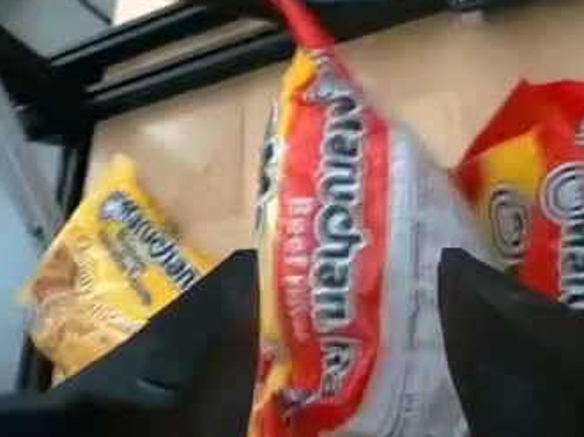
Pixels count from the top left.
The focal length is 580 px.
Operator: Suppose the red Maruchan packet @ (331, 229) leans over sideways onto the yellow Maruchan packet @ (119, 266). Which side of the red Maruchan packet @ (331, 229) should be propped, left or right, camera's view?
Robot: Left
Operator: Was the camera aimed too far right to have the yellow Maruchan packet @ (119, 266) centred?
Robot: Yes
